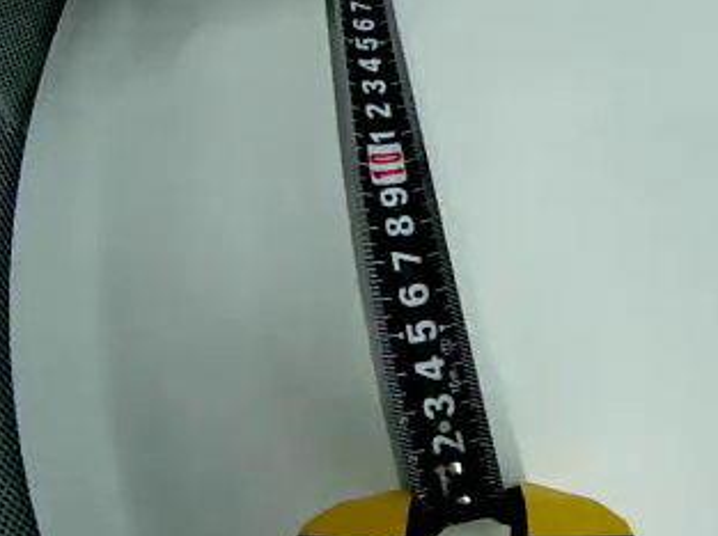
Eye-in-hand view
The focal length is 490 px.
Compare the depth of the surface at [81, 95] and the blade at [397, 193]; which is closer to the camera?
the blade at [397, 193]
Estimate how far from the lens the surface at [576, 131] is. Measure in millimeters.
145 mm
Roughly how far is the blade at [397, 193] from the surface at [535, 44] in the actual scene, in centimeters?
8.5 cm
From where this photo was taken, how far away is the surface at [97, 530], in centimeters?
14.6 cm
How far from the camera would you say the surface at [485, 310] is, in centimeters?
13.8 cm
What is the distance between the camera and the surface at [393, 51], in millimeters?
144 mm
